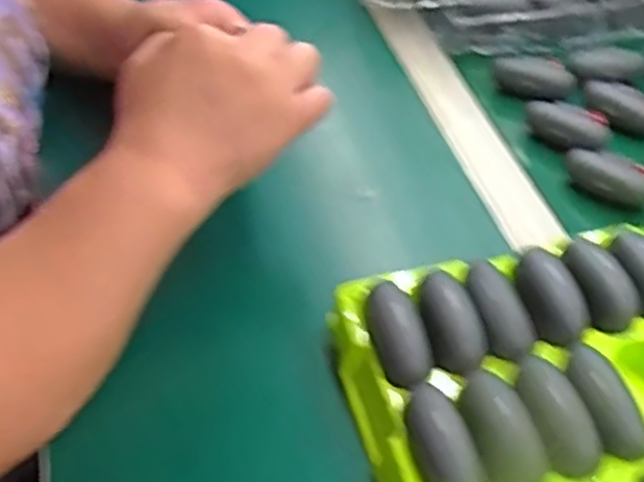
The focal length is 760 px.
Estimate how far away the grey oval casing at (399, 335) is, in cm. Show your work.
Opposite edges: (377, 283), (418, 384)
Actual size: about 5.8 cm
Size in pixels = sqrt((418 - 377)^2 + (384 - 283)^2) = 109 px
Distance = focal length * actual size / size in pixels = 760 * 5.8 / 109 = 40.4 cm
